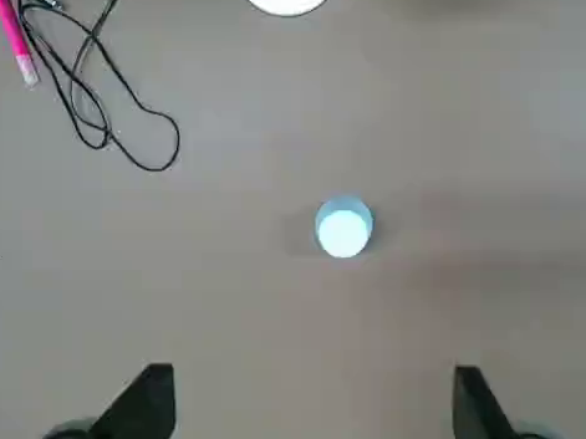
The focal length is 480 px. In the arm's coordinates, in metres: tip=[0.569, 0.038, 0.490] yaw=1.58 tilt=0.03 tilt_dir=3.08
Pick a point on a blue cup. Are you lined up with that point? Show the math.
Blue cup: at (342, 226)
Where the gripper would land: (341, 227)
Gap right in the image ~ 0.002 m
Gap up in the image ~ 0.000 m
Image right, in the arm's axes = (cos(yaw), sin(yaw)) = (cos(1.58), sin(1.58)) = (-0.009, 1.000)
Image up, in the arm's axes = (-sin(yaw), cos(yaw)) = (-1.000, -0.009)
Move = gap right * image right + gap up * image up = 0.002 * (-0.009, 1.000) + 0.000 * (-1.000, -0.009) = (0.000, 0.002) m
Goal = tip + move = (0.569, 0.038) + (0.000, 0.002) = (0.569, 0.040) m
Distance to move = sqrt(0.000**2 + 0.002**2) = 0.002 m
Lined up (within 0.02 m)? 0.002 < 0.02, so yes
